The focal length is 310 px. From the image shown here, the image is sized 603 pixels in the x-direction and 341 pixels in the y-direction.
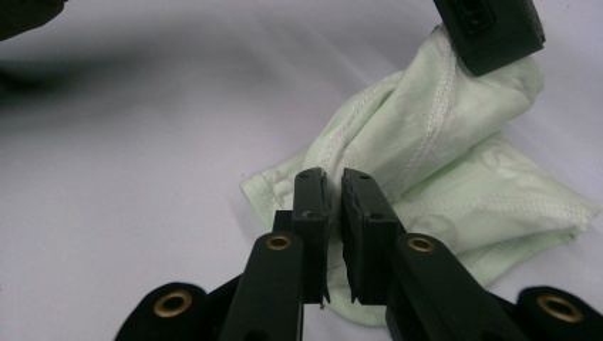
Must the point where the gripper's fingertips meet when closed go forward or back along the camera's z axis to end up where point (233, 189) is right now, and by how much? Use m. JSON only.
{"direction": "forward", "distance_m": 0.056}

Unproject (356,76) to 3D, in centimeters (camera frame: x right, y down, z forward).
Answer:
(3.6, -6.2, 20.2)

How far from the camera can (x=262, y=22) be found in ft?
0.817

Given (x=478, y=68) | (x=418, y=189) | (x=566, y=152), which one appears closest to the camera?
(x=478, y=68)

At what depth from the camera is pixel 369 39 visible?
22.0 cm

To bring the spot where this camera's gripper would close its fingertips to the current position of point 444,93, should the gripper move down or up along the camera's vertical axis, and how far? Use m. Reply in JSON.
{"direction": "up", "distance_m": 0.031}

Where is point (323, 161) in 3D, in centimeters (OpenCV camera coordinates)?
(0.7, -0.3, 9.6)

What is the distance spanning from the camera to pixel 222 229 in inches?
6.17

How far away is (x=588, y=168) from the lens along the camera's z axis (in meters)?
0.150

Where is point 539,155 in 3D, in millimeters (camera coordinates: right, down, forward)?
(122, -8, 157)

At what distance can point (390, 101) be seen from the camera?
98mm

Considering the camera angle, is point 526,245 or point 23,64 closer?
point 526,245

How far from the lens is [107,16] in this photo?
0.913ft

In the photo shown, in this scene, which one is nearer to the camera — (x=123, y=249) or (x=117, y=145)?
(x=123, y=249)

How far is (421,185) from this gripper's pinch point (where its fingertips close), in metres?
0.037

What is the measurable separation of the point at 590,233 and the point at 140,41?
316mm

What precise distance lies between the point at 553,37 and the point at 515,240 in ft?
0.572

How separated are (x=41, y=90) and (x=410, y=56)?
0.270m

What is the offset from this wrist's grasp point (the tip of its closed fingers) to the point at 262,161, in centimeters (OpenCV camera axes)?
(-3.0, -1.2, 6.1)

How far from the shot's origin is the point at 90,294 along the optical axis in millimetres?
146

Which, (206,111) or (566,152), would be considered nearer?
(566,152)

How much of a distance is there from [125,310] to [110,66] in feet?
0.617

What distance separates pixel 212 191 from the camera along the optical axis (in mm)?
169

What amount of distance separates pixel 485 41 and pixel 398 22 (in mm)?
158

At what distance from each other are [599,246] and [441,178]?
8.9 cm

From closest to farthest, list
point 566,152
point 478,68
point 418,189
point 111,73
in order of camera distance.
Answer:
1. point 478,68
2. point 418,189
3. point 566,152
4. point 111,73

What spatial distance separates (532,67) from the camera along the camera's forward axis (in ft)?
0.311
